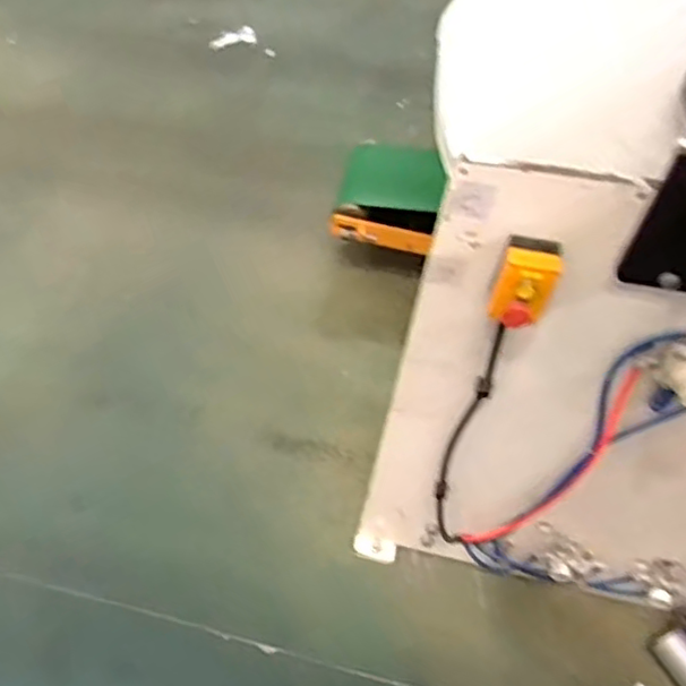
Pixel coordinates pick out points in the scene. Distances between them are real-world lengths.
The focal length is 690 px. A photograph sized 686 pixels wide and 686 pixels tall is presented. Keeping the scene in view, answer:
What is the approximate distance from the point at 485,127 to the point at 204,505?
3.863 feet

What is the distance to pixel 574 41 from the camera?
1.235m

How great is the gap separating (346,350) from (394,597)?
2.616 feet

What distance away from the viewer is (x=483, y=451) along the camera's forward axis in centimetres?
143.3

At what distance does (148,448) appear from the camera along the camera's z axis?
1.933m

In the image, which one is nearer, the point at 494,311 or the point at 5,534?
the point at 494,311

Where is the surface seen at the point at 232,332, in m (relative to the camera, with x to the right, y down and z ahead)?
(-0.392, -0.024, 2.314)

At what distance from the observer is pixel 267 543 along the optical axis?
1.870 meters

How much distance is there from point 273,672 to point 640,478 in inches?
34.42

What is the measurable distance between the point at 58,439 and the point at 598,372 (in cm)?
141.0

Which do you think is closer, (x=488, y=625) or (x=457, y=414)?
(x=457, y=414)

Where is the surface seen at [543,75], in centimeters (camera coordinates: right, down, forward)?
(31.8, -44.0, 130.3)

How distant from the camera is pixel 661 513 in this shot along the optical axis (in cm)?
151.8

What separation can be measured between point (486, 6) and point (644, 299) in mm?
611

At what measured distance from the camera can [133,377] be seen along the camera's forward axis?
200.8cm

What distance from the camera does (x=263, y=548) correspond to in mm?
1863

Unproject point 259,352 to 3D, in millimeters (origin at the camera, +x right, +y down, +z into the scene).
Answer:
(-295, 45, 2277)

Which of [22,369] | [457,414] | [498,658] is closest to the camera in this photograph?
[457,414]

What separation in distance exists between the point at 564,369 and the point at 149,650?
1060 millimetres

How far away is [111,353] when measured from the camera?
79.81 inches

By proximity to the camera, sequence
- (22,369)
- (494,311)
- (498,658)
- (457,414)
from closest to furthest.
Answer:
(494,311)
(457,414)
(498,658)
(22,369)

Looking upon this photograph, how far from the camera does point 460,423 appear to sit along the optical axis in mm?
1368

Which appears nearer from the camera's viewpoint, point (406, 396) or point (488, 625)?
point (406, 396)
